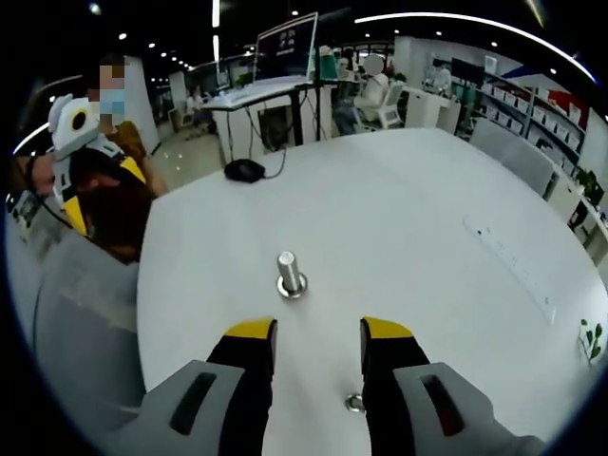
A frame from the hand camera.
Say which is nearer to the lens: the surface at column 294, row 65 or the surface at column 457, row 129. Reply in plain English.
The surface at column 294, row 65 is the nearer one.
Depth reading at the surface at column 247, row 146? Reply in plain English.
The depth is 1891 mm.
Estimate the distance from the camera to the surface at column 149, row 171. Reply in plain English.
That's 598 mm.
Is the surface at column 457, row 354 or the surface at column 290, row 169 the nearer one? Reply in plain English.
The surface at column 457, row 354, by the look of it.
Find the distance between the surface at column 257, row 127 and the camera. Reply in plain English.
It's 1847 mm away.
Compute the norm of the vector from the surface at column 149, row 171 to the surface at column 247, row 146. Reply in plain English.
approx 1440 mm
